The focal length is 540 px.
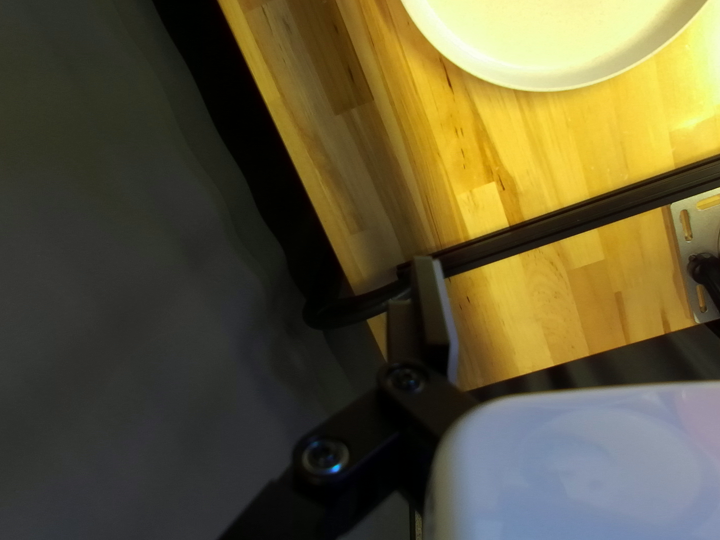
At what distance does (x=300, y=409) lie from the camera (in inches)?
21.28

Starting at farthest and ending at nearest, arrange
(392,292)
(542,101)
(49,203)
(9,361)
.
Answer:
1. (392,292)
2. (542,101)
3. (49,203)
4. (9,361)

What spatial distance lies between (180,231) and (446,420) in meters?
0.425

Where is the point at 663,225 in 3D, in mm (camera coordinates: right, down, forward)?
(263, -38, 455)

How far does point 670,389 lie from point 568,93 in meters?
0.394

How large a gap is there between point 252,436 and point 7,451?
0.675 feet

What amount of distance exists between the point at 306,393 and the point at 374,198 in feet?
0.743

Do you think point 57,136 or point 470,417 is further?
point 57,136

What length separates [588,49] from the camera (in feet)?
1.319

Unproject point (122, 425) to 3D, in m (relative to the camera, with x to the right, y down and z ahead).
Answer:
(-0.162, 0.106, 0.364)

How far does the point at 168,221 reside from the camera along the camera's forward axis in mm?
466

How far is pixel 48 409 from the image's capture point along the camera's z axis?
1.059ft

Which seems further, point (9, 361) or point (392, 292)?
point (392, 292)

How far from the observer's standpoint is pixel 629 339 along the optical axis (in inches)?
19.81

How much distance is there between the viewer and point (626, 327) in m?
0.498

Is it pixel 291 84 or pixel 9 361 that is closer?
pixel 9 361

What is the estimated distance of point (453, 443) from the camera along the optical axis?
0.244 ft

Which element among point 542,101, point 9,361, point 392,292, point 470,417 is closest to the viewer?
point 470,417

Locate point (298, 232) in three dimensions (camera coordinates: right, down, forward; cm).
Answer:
(-6.7, -4.1, 58.6)

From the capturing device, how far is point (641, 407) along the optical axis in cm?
7.4

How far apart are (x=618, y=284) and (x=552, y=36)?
0.225 metres

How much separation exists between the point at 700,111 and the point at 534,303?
0.669 ft

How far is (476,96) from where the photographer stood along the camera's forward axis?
426 mm
